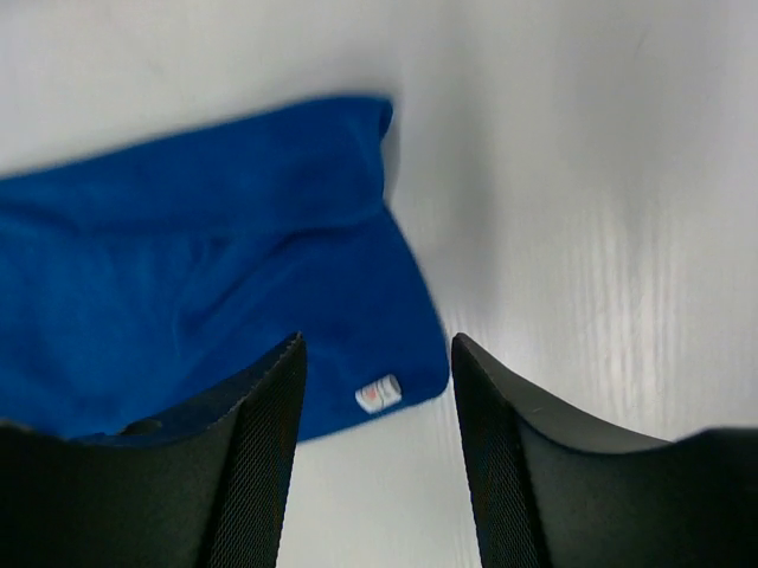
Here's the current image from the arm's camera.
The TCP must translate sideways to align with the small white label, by 0.4 centimetres to the right.
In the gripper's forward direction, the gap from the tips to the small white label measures 3.4 centimetres.
